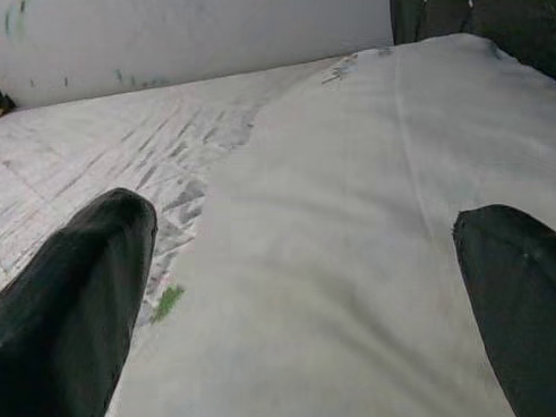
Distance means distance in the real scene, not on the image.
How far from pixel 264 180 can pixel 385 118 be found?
86mm

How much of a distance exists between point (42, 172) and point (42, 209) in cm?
19.8

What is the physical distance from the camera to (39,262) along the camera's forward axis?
0.222 feet

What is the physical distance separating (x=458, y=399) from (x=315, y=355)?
0.172 feet

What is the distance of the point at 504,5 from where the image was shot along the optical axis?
492 mm

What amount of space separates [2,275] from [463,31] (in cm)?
67.8

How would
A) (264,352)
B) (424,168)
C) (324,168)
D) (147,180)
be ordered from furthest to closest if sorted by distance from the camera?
(147,180), (324,168), (424,168), (264,352)

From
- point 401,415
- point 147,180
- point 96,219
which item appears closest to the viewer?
point 96,219

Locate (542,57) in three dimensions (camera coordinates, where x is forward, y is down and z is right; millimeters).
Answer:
(426, -140, 245)

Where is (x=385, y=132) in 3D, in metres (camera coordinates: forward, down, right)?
(0.275, -0.046, 0.064)

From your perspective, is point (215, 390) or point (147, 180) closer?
point (215, 390)

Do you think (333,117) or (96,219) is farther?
(333,117)

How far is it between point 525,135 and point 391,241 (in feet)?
0.324

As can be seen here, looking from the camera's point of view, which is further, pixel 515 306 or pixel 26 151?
pixel 26 151

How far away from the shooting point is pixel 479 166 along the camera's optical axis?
0.222 meters

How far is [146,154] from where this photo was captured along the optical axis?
0.855m

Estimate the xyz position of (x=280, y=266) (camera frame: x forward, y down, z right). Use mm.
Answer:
(221, 28, 1)

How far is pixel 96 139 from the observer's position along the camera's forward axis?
1.012 metres

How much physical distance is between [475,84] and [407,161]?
111mm

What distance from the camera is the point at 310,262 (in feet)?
0.702

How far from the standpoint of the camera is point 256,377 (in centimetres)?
18.5

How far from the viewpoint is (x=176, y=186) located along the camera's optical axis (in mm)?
694

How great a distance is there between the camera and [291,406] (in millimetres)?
173
